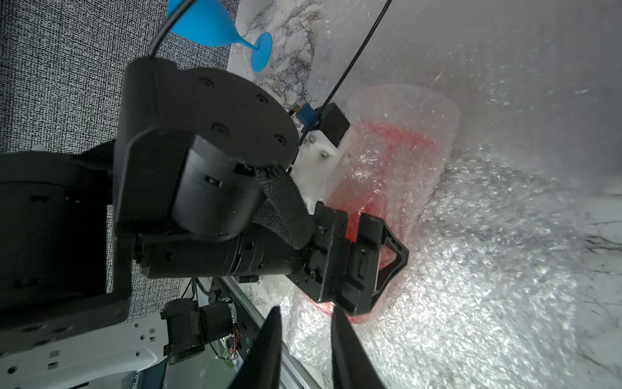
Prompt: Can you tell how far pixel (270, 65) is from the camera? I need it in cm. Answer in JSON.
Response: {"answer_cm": 47.0}

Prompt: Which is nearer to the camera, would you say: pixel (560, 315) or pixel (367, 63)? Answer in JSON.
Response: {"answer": "pixel (560, 315)"}

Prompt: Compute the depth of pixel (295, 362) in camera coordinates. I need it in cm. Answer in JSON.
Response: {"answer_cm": 35.8}

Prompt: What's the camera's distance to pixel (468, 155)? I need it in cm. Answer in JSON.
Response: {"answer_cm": 22.4}

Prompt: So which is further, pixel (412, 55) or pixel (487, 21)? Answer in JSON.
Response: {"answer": "pixel (412, 55)"}

